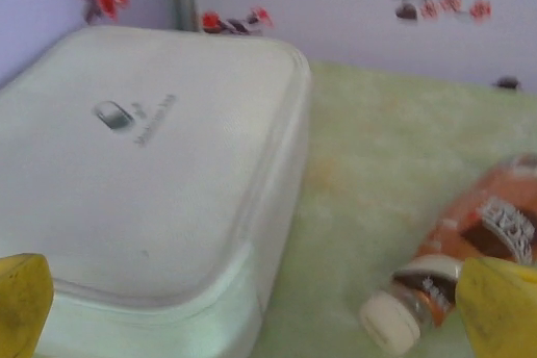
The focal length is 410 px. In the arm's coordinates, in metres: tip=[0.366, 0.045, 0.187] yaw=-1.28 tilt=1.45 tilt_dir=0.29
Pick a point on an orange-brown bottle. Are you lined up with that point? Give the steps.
Orange-brown bottle: pixel (499, 233)
Going straight down, the gripper lands: below the picture
Offset right in the picture ≈ 0.144 m
Offset up in the picture ≈ 0.099 m
Picture right, in the arm's axes = (cos(yaw), sin(yaw)) = (cos(-1.28), sin(-1.28)) = (0.287, -0.958)
Picture up, in the arm's axes = (-sin(yaw), cos(yaw)) = (0.958, 0.287)
Move = offset right × picture right + offset up × picture up = 0.144 × (0.287, -0.958) + 0.099 × (0.958, 0.287) = (0.136, -0.110) m
Target = tip + move = (0.366, 0.045) + (0.136, -0.110) = (0.502, -0.065) m
Length of the move = √(0.136² + (-0.110)²) = 0.175 m
Lined up (within 0.02 m)? 0.175 ≥ 0.02, so no
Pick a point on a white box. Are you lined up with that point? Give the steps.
White box: pixel (125, 167)
Going straight down, the gripper lands: below the picture
Offset right in the picture ≈ -0.078 m
Offset up in the picture ≈ 0.122 m
Picture right, in the arm's axes = (cos(yaw), sin(yaw)) = (cos(-1.28), sin(-1.28)) = (0.287, -0.958)
Picture up, in the arm's axes = (-sin(yaw), cos(yaw)) = (0.958, 0.287)
Move = offset right × picture right + offset up × picture up = -0.078 × (0.287, -0.958) + 0.122 × (0.958, 0.287) = (0.094, 0.110) m
Target = tip + move = (0.366, 0.045) + (0.094, 0.110) = (0.460, 0.155) m
Length of the move = √(0.094² + 0.110²) = 0.145 m
Lined up (within 0.02 m)? 0.145 ≥ 0.02, so no
